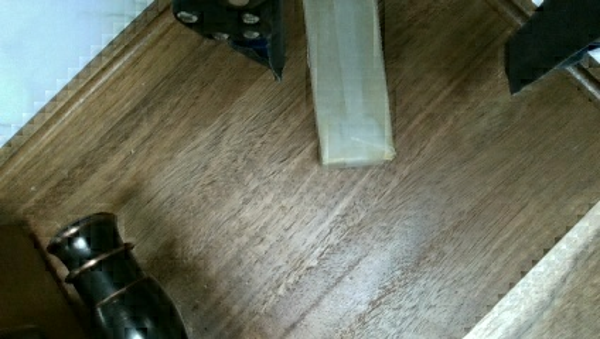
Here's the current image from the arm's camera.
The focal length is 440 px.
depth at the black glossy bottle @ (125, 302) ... 15 cm.
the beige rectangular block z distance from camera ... 19 cm.
